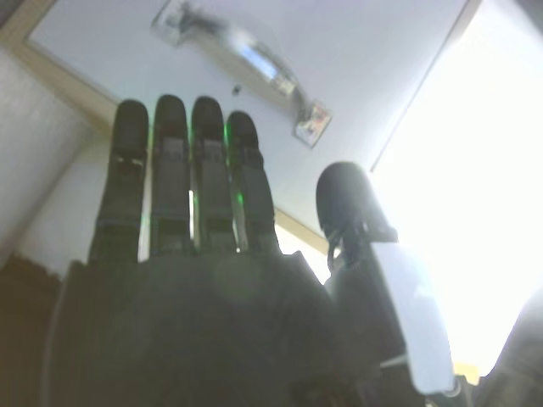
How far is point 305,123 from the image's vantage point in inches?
8.11

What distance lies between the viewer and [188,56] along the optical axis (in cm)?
18.3

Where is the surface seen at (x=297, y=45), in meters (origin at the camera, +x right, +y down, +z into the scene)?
(0.018, -0.131, 0.201)

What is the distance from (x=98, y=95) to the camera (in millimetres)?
166

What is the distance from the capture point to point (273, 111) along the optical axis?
0.20 m

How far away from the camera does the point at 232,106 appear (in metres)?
0.19

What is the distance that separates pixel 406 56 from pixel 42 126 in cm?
32.2

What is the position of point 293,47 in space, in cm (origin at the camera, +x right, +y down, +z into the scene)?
(1.6, -13.0, 20.0)

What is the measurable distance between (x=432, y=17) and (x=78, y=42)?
0.27 m

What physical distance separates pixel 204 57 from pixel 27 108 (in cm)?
14.9

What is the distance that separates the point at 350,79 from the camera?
0.21 metres

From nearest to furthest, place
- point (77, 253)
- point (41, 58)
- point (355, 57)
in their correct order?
point (41, 58) → point (355, 57) → point (77, 253)

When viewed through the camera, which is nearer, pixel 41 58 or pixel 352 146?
pixel 41 58

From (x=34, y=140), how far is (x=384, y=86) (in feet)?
1.01

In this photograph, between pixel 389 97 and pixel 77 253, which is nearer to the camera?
pixel 389 97

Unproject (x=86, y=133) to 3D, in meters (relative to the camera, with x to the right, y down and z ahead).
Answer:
(-0.218, -0.100, 0.307)

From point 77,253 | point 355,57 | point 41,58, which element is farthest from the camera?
point 77,253

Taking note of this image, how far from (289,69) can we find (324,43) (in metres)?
0.04

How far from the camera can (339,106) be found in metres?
0.21

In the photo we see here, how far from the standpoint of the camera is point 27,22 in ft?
0.49

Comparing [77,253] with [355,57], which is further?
[77,253]

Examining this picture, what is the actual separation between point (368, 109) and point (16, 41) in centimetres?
24.0

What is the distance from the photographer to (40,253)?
0.32 m
